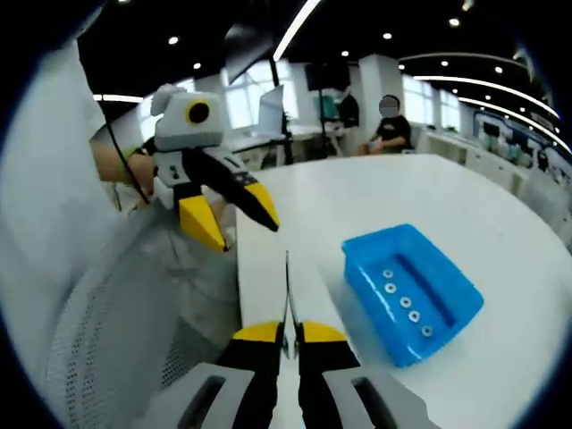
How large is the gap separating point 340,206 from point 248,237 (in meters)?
0.210

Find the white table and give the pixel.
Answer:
(500, 224)

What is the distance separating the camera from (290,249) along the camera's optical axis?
313 mm

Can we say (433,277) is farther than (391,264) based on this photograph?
No

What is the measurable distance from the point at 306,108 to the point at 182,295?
4414 millimetres

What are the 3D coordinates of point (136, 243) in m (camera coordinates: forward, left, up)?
(0.167, 0.176, -0.016)

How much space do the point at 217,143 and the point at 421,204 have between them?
460mm

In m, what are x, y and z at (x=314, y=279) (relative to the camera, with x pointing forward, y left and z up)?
(0.255, -0.036, -0.069)

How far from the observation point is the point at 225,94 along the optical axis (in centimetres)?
313.6

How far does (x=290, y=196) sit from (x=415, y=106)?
18.064 feet

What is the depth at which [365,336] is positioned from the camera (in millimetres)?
173

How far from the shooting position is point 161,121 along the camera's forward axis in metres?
0.129

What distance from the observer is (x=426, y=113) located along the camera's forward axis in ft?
11.487

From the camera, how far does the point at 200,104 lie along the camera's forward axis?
0.142 meters

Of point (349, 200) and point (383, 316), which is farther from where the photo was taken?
point (349, 200)

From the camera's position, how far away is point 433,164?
0.680m

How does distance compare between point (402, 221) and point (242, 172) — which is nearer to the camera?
point (242, 172)

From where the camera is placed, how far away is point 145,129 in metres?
2.800
